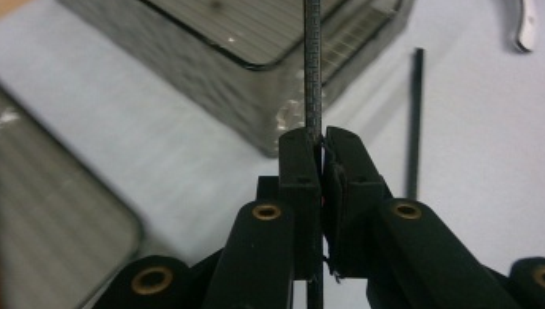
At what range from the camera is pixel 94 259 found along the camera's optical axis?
0.18 meters

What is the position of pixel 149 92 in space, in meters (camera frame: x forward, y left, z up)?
(0.234, 0.083, 0.042)

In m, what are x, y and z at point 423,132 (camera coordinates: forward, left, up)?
(0.203, -0.091, 0.013)

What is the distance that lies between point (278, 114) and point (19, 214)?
0.15m

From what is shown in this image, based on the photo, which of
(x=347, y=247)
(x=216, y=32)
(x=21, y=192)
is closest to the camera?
(x=347, y=247)

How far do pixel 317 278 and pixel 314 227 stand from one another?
0.02 metres

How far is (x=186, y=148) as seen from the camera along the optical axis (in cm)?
21.1

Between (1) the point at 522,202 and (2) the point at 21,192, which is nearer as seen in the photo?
(1) the point at 522,202

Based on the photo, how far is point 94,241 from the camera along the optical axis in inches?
7.29

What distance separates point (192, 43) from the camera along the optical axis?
0.510 ft

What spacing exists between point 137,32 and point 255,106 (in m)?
0.10

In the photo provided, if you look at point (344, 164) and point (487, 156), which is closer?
point (344, 164)

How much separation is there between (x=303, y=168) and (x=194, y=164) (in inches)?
5.28

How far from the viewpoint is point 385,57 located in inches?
9.20

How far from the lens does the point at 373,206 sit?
77mm

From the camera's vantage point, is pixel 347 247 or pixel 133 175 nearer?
pixel 347 247

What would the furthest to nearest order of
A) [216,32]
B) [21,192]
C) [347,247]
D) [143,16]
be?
1. [216,32]
2. [21,192]
3. [143,16]
4. [347,247]

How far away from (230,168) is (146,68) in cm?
10.4

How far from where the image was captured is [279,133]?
0.600 feet

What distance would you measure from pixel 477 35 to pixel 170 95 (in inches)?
8.66

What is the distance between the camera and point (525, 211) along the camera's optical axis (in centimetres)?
17.6

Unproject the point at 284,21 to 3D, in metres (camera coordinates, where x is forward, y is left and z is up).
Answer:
(0.258, -0.009, 0.101)

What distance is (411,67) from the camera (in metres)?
0.23
